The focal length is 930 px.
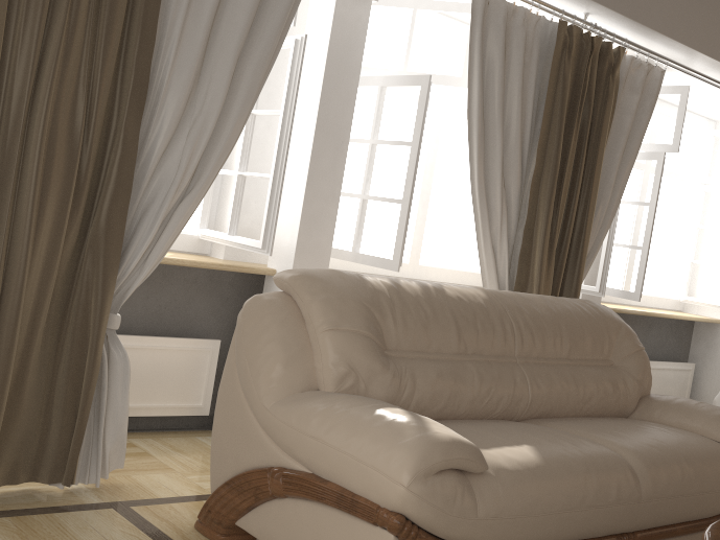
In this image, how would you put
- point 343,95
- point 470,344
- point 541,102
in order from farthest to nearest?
point 541,102 > point 343,95 > point 470,344

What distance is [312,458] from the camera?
8.60 feet

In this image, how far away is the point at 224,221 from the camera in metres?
4.37

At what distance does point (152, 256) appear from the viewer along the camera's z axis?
3.32 m

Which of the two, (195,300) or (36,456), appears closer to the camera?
(36,456)

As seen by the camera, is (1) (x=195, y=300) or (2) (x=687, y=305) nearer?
(1) (x=195, y=300)

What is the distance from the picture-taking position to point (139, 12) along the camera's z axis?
3101 millimetres

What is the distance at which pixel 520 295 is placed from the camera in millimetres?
3735

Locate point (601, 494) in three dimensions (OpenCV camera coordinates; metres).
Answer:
(0.75, 0.69, 2.84)

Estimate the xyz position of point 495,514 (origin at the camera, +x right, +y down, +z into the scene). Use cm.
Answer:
(37, 67, 253)

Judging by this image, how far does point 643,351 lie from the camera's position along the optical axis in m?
3.95

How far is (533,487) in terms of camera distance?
8.68 feet

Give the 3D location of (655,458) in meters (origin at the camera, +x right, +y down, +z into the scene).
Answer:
(1.00, 0.64, 3.11)

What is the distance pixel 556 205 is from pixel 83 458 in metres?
2.49

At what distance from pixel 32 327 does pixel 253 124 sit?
4.70 feet

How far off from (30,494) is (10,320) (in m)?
0.63

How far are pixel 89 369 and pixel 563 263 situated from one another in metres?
2.50

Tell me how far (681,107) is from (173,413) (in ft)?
11.5

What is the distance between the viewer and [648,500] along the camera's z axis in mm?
3006

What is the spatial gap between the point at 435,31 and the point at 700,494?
9.81ft

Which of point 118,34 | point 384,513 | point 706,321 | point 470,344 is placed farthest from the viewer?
point 706,321

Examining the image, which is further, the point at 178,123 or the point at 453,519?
the point at 178,123

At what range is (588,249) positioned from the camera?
16.0ft
